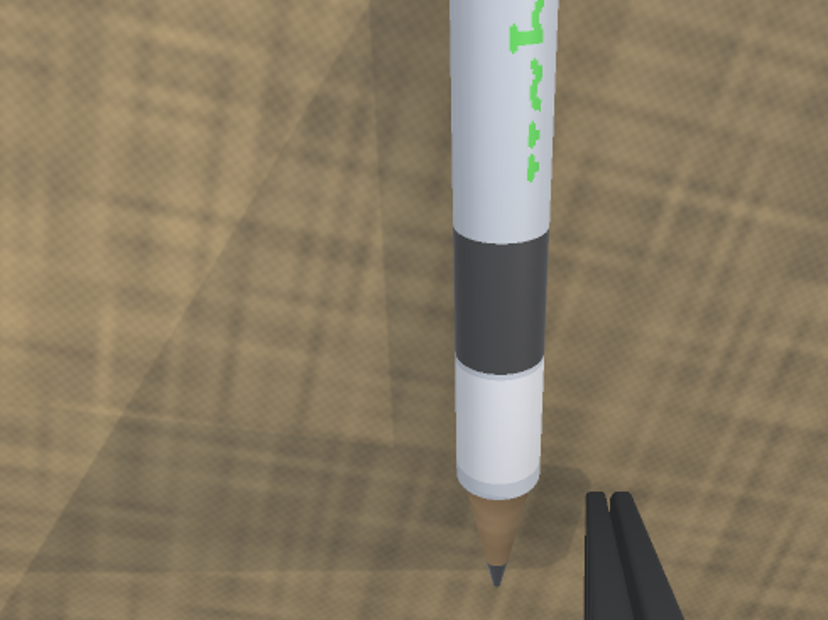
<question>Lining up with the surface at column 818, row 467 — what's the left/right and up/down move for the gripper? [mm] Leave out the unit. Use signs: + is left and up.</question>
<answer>(-24, +7)</answer>
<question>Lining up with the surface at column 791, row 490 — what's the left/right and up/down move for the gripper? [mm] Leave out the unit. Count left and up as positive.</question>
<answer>(-21, +4)</answer>
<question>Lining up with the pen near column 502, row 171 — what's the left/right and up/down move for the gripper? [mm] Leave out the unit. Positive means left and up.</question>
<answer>(+11, +43)</answer>
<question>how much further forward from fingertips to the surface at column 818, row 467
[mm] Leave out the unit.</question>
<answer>5</answer>
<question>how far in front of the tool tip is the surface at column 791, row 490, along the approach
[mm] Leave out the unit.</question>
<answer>5</answer>
